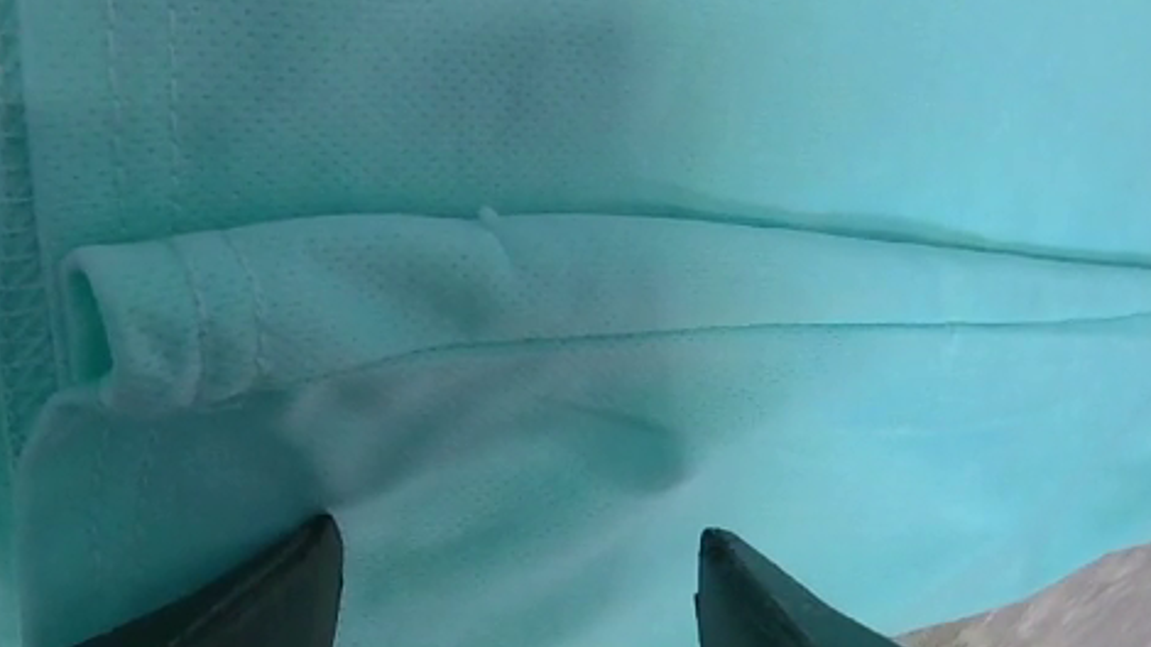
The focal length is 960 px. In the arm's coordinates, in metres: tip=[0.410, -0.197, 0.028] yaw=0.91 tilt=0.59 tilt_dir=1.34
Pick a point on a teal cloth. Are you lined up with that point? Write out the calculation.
Teal cloth: at (535, 207)
Where the gripper would land: (475, 501)
Error right in the image ≈ 0.012 m
Error up in the image ≈ 0.048 m
Image right, in the arm's axes = (cos(yaw), sin(yaw)) = (cos(0.91), sin(0.91)) = (0.614, 0.790)
Image up, in the arm's axes = (-sin(yaw), cos(yaw)) = (-0.790, 0.614)
Move = error right * image right + error up * image up = 0.012 * (0.614, 0.790) + 0.048 * (-0.790, 0.614) = (-0.031, 0.039) m
Target = tip + move = (0.410, -0.197) + (-0.031, 0.039) = (0.379, -0.158) m
Distance to move = sqrt((-0.031)^2 + 0.039^2) = 0.050 m
Lined up (within 0.02 m)? 0.050 >= 0.02, so no
